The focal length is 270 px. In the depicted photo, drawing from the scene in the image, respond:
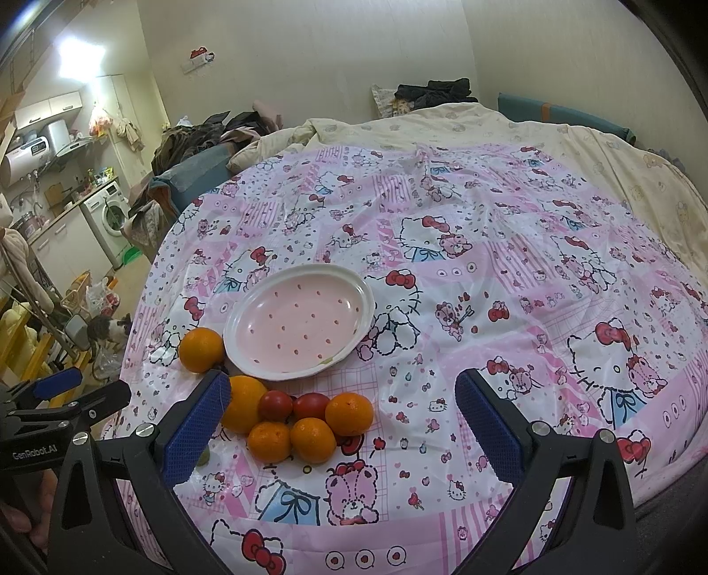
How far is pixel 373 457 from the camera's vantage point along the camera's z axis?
204 millimetres

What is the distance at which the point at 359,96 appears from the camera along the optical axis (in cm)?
133.3

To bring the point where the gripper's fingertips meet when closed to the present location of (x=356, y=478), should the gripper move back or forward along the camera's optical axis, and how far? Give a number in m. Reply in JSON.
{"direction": "forward", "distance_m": 0.059}

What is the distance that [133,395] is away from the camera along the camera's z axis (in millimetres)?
273

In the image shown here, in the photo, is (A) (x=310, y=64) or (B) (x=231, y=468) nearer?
(B) (x=231, y=468)

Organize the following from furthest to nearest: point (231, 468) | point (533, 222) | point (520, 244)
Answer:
point (533, 222) > point (520, 244) > point (231, 468)

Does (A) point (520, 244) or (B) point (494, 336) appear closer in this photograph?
(B) point (494, 336)

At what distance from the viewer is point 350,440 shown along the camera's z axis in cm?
22.5

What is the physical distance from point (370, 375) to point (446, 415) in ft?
0.30

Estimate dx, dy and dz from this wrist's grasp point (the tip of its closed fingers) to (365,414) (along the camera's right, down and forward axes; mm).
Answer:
(18, 67, 91)

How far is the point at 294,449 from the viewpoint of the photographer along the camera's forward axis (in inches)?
8.75

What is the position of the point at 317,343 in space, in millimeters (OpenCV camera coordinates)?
(-32, 59, 329)

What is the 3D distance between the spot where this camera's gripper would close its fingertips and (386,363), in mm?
156

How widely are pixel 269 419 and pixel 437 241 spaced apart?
350mm

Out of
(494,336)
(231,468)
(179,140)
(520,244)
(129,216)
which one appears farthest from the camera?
(129,216)

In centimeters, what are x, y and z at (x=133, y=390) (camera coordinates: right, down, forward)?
(-29.3, 13.4, 28.1)

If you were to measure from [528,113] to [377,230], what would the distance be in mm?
1170

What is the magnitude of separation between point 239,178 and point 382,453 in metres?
0.72

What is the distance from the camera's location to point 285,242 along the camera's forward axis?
0.49m

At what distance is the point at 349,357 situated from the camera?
299mm

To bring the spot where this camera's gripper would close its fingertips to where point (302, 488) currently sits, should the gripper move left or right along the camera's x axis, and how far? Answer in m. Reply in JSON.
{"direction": "left", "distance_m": 0.036}

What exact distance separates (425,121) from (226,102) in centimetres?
116.2

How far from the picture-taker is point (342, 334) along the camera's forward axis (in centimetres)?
32.9

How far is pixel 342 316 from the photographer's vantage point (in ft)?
1.16

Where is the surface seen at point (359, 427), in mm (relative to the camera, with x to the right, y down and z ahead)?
(14, 115, 216)

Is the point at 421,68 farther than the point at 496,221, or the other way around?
the point at 421,68

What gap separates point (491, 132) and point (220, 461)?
49.71 inches
